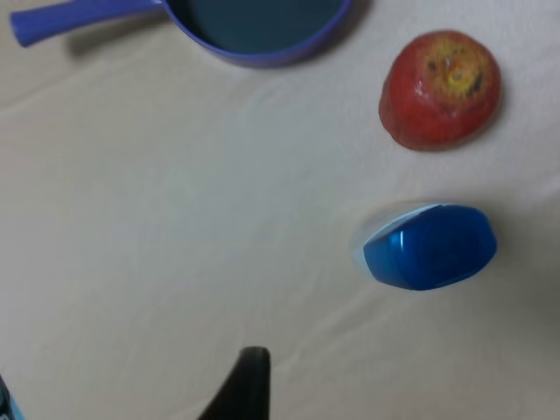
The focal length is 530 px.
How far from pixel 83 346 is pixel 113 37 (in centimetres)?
24.2

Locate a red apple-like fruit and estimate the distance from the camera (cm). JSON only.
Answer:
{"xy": [440, 89], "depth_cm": 31.9}

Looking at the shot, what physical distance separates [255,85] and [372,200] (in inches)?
4.87

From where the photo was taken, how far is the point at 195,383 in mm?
409

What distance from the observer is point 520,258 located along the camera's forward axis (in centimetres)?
37.9

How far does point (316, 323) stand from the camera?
1.304 ft

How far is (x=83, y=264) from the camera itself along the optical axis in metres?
0.42

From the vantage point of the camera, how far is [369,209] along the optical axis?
39.2 cm

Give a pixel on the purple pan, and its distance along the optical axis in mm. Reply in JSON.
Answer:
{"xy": [262, 55], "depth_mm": 367}

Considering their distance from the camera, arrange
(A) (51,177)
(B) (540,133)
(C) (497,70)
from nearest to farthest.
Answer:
(C) (497,70), (B) (540,133), (A) (51,177)

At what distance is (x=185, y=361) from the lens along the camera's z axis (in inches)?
16.12

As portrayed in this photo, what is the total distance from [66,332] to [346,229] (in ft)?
0.76

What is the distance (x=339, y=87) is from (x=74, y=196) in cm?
22.2

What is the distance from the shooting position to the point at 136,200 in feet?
1.36

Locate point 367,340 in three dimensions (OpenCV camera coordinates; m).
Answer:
(0.061, 0.094, 0.393)

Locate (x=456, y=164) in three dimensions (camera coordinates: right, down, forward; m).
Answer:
(0.124, -0.035, 0.385)

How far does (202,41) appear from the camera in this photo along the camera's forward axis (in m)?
0.37

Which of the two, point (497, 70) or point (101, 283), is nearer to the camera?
point (497, 70)

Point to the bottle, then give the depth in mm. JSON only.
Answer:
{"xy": [430, 246], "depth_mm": 228}
